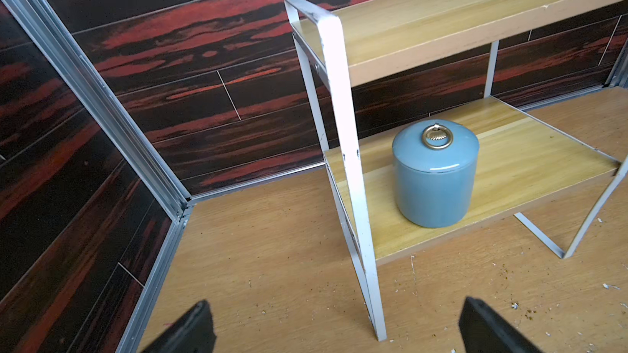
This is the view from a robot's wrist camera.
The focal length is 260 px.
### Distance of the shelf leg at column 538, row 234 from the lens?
Seen from the camera, the shelf leg at column 538, row 234 lies at a depth of 40.0 cm.

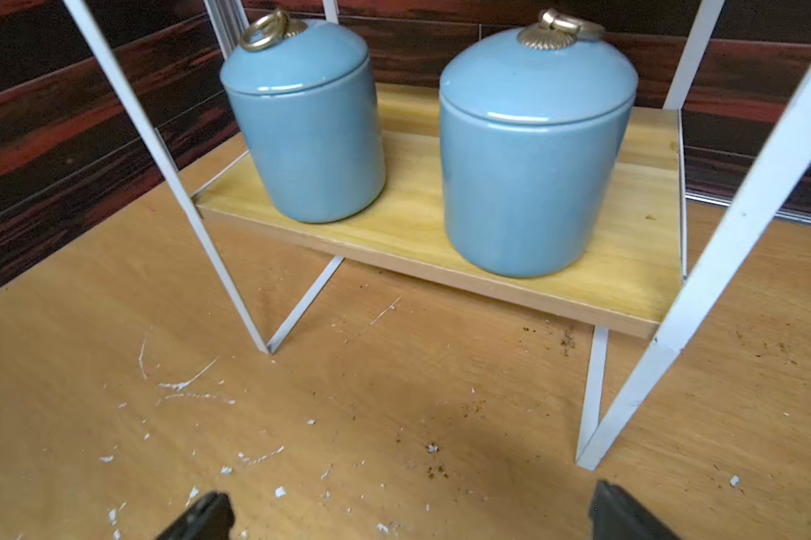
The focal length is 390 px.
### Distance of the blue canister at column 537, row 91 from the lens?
Seen from the camera, the blue canister at column 537, row 91 lies at a depth of 13.8 cm.

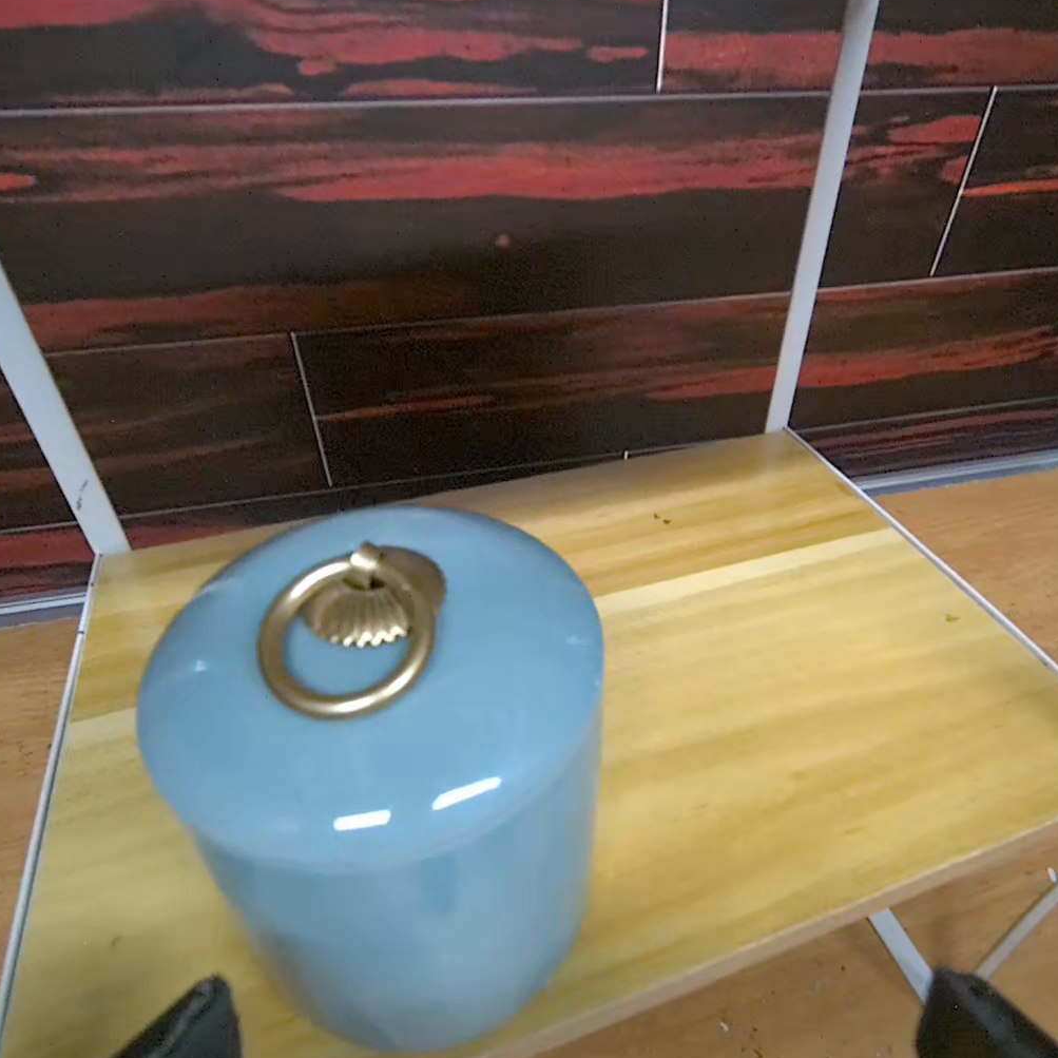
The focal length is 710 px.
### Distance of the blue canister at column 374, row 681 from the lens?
Seen from the camera, the blue canister at column 374, row 681 lies at a depth of 9.6 cm.

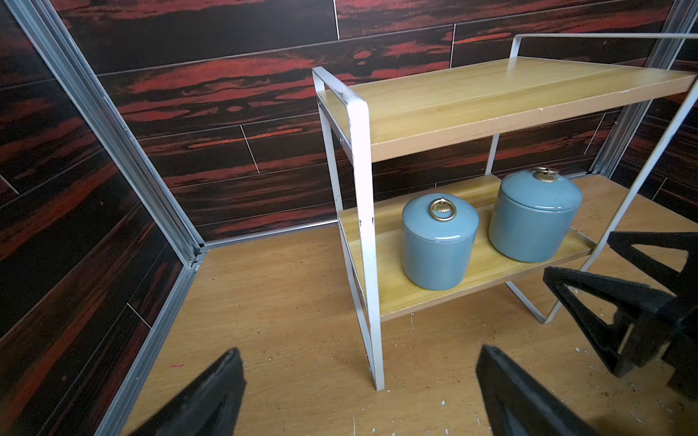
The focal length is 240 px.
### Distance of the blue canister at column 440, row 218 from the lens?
Seen from the camera, the blue canister at column 440, row 218 lies at a depth of 22.9 cm.

